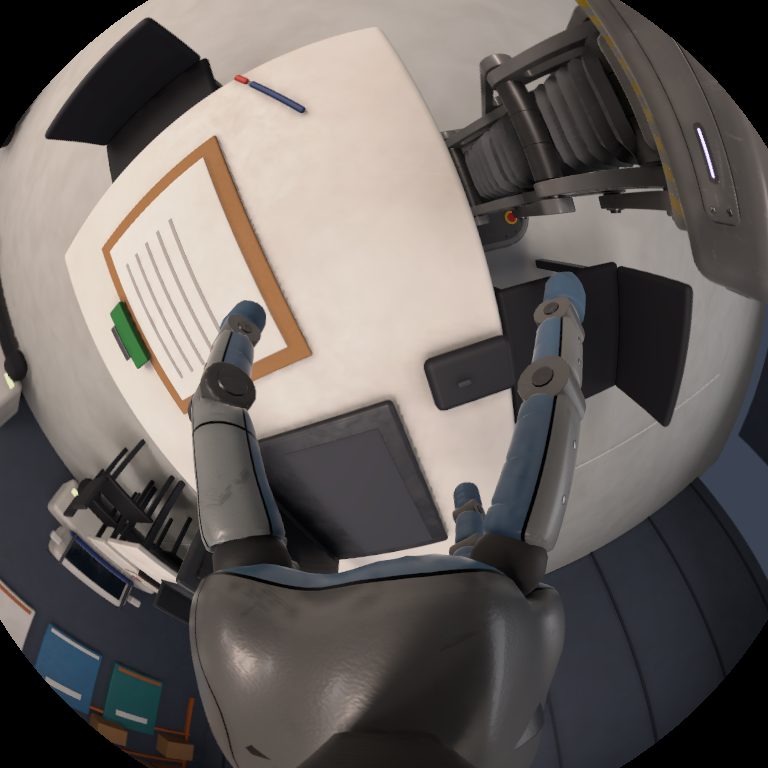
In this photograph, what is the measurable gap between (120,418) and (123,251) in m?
1.958

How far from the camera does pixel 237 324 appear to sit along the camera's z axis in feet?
0.256

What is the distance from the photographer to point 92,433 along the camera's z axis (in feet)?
4.833

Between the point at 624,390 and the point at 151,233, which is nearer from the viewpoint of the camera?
the point at 151,233

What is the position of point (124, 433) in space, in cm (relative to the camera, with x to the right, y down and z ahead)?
(-209.2, 39.9, 145.1)

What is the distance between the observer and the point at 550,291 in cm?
7.4

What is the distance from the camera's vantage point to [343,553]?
0.689m

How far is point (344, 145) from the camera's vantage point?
0.275m

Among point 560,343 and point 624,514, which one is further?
point 624,514

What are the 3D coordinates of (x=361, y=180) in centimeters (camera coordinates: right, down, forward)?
(-3.1, -28.3, 30.3)

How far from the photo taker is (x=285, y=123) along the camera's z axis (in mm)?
248

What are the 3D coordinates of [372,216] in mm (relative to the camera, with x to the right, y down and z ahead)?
(-16, -234, 329)

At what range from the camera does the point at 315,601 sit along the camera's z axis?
0.027 meters

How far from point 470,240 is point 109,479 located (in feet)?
7.294

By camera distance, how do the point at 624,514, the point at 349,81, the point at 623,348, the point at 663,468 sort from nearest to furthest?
the point at 349,81, the point at 623,348, the point at 663,468, the point at 624,514

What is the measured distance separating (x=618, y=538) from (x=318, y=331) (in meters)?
5.043

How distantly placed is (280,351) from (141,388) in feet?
1.290

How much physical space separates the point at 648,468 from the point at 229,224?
3641mm

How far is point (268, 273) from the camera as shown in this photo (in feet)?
1.160

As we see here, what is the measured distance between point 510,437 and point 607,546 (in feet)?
14.806

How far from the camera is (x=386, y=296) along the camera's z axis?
38.5 cm

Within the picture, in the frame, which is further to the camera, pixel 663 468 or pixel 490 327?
pixel 663 468

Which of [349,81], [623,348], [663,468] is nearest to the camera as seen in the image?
[349,81]
